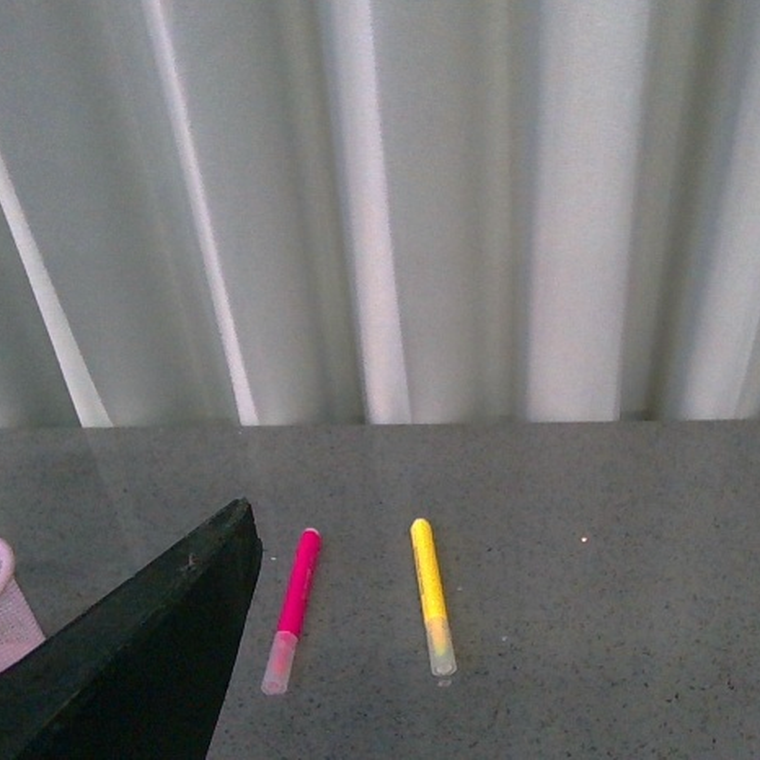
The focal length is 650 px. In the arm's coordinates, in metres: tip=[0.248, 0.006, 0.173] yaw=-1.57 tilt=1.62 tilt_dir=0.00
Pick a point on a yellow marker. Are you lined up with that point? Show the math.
Yellow marker: pixel (429, 594)
Spot straight below the gripper: below the picture
Error right in the picture: about -0.038 m
Error up in the picture: about 0.252 m
Picture right, in the arm's axes = (cos(yaw), sin(yaw)) = (cos(-1.57), sin(-1.57)) = (0.001, -1.000)
Picture up, in the arm's axes = (-sin(yaw), cos(yaw)) = (1.000, 0.001)
Move = error right * picture right + error up * picture up = -0.038 * (0.001, -1.000) + 0.252 * (1.000, 0.001) = (0.252, 0.038) m
Target = tip + move = (0.248, 0.006) + (0.252, 0.038) = (0.500, 0.044) m
Distance to move = sqrt(0.252^2 + 0.038^2) = 0.255 m
Lined up (within 0.02 m)? 0.255 >= 0.02, so no
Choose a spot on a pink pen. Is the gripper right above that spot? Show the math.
Pink pen: pixel (294, 607)
Spot straight below the gripper: below the picture
Error right in the picture: about -0.130 m
Error up in the picture: about 0.242 m
Picture right, in the arm's axes = (cos(yaw), sin(yaw)) = (cos(-1.57), sin(-1.57)) = (0.001, -1.000)
Picture up, in the arm's axes = (-sin(yaw), cos(yaw)) = (1.000, 0.001)
Move = error right * picture right + error up * picture up = -0.130 * (0.001, -1.000) + 0.242 * (1.000, 0.001) = (0.242, 0.130) m
Target = tip + move = (0.248, 0.006) + (0.242, 0.130) = (0.490, 0.136) m
Distance to move = sqrt(0.242^2 + 0.130^2) = 0.275 m
Lined up (within 0.02 m)? 0.275 >= 0.02, so no
